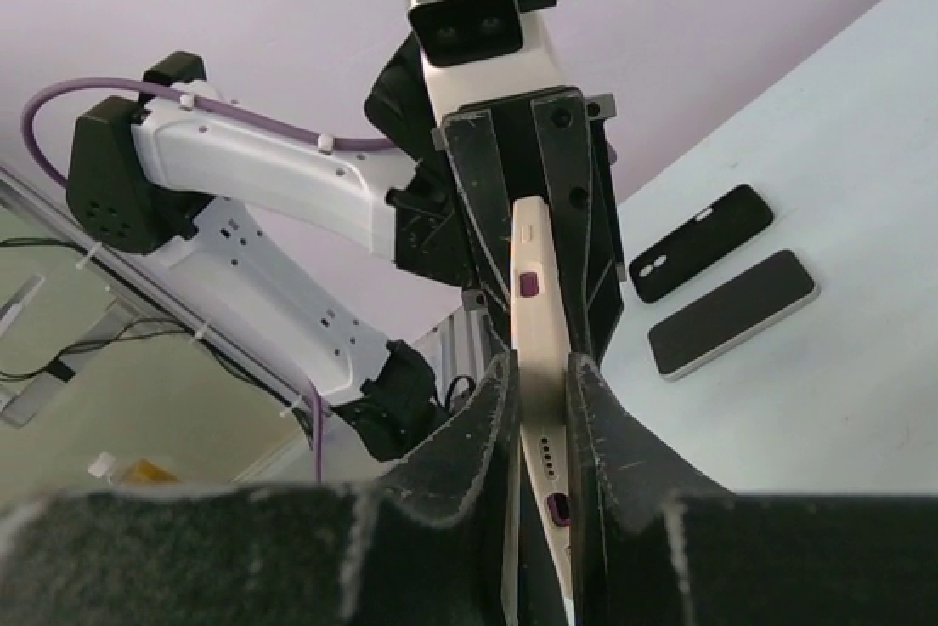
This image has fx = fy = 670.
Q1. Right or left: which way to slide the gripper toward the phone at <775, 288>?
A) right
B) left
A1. A

